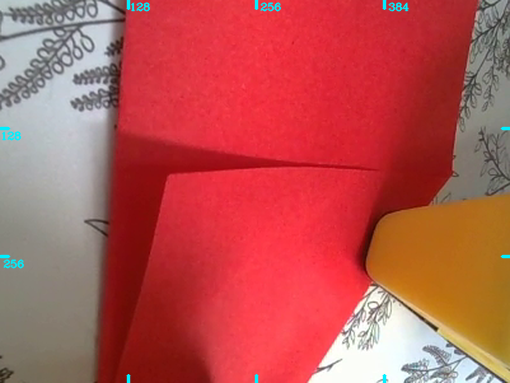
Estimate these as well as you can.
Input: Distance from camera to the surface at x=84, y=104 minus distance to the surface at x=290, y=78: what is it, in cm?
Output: -2.4
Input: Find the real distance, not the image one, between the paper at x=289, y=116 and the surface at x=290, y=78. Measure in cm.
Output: 0.7
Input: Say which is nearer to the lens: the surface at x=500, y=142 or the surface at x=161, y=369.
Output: surface at x=161, y=369
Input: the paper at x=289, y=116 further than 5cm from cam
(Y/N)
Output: Y.
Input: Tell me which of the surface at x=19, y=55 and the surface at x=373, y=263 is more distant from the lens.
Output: surface at x=373, y=263
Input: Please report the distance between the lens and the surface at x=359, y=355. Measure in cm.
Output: 12.2
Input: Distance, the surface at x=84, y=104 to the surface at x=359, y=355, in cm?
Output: 9.0
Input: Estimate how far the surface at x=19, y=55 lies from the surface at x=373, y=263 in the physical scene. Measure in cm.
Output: 8.2
